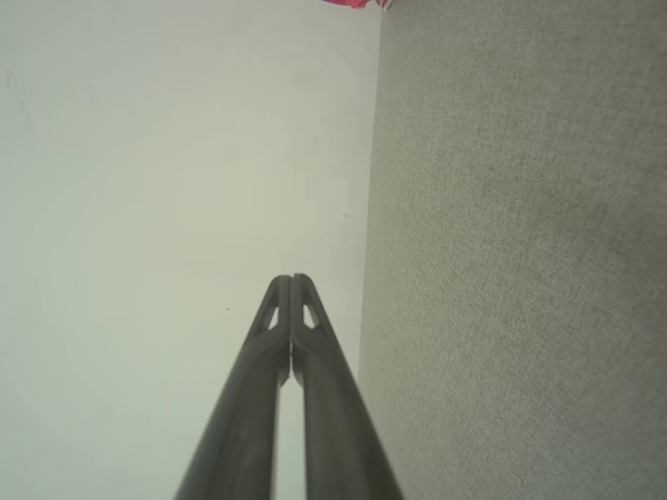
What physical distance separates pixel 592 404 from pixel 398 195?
230 millimetres

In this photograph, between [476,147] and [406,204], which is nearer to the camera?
[476,147]

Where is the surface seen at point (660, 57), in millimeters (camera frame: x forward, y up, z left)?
(119, 63, -108)

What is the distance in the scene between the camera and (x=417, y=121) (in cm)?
29.7

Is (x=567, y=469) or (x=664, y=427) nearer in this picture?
(x=664, y=427)

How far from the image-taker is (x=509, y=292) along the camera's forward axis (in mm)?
186

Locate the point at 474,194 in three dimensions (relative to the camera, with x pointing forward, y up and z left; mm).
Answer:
(215, 33, -84)

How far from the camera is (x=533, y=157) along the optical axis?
171 millimetres

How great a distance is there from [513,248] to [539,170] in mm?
39

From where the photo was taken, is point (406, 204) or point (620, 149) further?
point (406, 204)

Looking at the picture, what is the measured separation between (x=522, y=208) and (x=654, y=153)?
59mm

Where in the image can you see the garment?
(353,3)

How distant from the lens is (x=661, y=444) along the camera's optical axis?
116 millimetres

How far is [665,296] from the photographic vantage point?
118mm

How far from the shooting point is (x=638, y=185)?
0.414 feet

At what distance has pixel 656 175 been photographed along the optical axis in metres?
0.120

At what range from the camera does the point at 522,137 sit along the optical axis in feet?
0.589

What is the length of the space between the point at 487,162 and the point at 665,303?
112mm
